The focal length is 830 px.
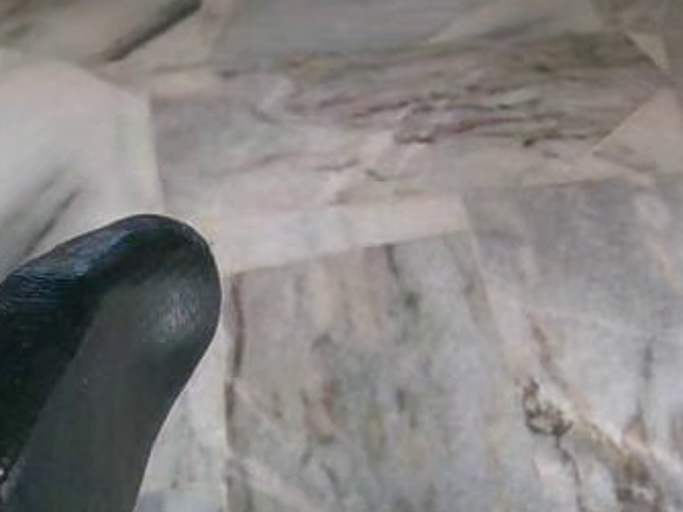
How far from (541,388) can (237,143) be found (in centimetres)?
51.5

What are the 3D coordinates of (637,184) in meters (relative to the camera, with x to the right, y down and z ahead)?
(0.385, -0.092, 1.051)

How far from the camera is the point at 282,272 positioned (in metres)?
0.987

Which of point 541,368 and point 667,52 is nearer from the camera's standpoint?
point 541,368

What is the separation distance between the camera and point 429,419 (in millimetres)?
866

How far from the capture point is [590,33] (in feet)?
4.076

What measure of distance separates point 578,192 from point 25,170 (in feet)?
2.340

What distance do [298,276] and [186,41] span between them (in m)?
0.480

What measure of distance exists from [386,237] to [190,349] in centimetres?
91.1

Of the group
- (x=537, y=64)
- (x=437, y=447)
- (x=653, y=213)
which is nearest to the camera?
(x=437, y=447)

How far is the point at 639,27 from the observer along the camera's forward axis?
4.104 feet

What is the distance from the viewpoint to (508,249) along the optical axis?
99.2 cm

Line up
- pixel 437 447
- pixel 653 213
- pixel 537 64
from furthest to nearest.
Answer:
pixel 537 64 > pixel 653 213 > pixel 437 447

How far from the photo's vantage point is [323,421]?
2.861 feet

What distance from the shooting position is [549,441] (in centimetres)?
84.6

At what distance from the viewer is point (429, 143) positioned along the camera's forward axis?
1108 millimetres

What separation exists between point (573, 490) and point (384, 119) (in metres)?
0.556

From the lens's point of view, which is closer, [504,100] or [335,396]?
[335,396]

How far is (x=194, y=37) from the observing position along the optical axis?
1.265 meters

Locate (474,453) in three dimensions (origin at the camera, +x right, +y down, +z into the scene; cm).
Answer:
(13.5, 20.0, 84.3)

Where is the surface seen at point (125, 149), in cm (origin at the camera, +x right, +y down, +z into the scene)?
(-28.4, -14.1, 111.7)

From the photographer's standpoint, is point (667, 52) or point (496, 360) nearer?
point (496, 360)

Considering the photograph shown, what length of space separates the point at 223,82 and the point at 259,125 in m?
0.108
